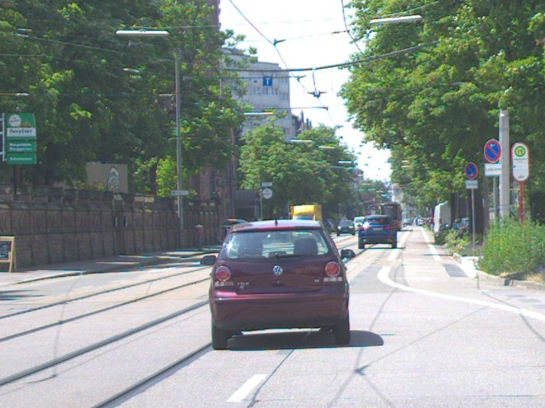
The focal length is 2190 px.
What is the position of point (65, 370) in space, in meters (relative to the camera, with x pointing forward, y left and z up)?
(23.48, 2.20, -1.76)

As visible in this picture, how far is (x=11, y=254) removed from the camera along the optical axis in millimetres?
70678

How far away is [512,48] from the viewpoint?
43065 millimetres

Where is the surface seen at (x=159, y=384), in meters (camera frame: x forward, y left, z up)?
(20.99, 1.08, -1.71)

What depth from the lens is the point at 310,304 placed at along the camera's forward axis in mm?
24230

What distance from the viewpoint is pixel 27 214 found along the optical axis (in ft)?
242

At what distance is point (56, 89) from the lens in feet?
254

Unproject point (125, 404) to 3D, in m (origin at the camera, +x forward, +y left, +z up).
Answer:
(18.66, 1.25, -1.69)

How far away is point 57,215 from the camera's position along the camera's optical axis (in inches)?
3137

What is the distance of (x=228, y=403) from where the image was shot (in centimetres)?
1846

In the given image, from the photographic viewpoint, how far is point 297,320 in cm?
2431

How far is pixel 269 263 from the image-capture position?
24716 millimetres
